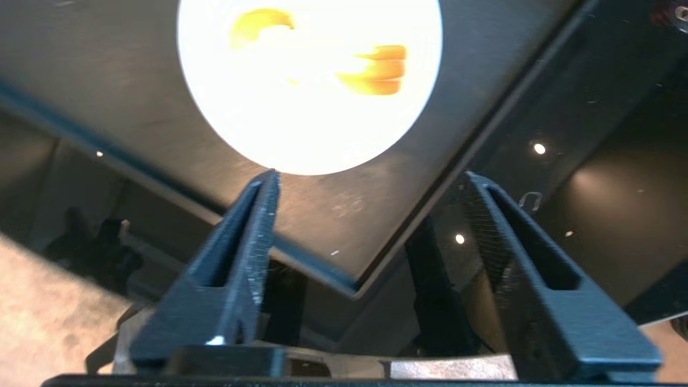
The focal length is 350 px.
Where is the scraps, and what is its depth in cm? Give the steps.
Position in the image: (376, 69)
Edges: (371, 52), (371, 94)
Size in pixels = 94 - 52 = 42 px
Actual size ~ 2.2 cm
Distance = focal length * actual size / size in pixels = 350 * 2.2 / 42 = 18.3 cm
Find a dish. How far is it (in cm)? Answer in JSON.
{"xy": [309, 80], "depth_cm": 19.0}
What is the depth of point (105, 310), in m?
0.875
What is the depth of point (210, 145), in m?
0.228
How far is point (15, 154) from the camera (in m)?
0.245
